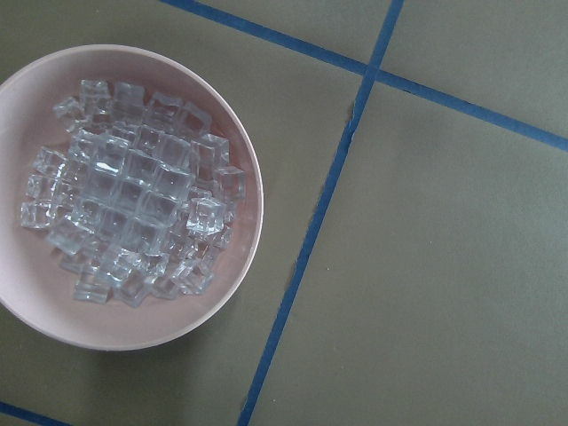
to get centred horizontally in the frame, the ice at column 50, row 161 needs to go right.
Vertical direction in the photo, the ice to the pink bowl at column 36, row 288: down.
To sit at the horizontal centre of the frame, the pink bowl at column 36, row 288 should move right.
